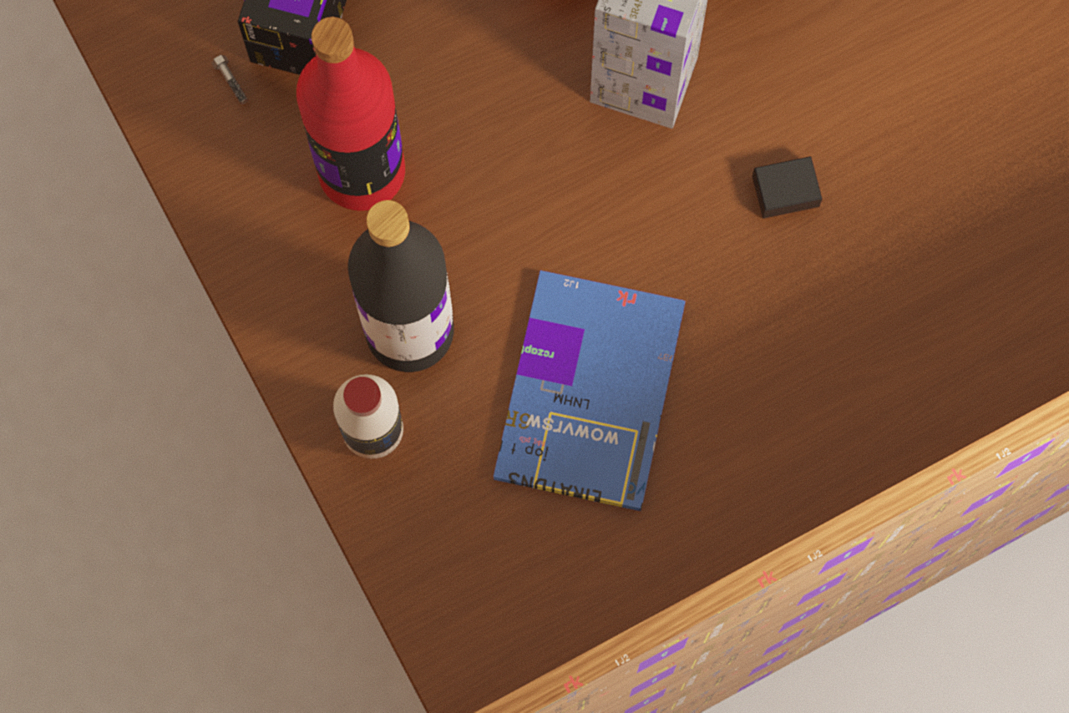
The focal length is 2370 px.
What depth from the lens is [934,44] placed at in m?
2.09

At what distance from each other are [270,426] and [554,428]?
2.393 feet

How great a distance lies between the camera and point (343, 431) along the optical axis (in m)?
1.93

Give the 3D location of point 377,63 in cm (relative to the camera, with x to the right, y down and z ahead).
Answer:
(-12.4, -23.1, 187.3)

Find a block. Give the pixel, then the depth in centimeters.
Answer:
[787, 187], 202.8 centimeters

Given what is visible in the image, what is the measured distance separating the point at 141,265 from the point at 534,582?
90.2 cm

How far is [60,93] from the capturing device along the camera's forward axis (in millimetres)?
2747

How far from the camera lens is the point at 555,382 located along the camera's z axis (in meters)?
2.00

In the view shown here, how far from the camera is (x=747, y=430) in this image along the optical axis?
6.556 feet

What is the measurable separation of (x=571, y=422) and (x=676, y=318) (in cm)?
12.7

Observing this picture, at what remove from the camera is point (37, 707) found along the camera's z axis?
8.423ft

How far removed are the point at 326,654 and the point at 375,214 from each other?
0.96 m

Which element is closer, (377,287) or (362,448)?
(377,287)

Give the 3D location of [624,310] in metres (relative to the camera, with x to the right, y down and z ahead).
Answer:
(0.076, -0.039, 2.013)

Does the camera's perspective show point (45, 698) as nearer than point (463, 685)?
No

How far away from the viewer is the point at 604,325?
2010mm

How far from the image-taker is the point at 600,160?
206.0cm

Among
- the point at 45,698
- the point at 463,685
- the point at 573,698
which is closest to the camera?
the point at 573,698
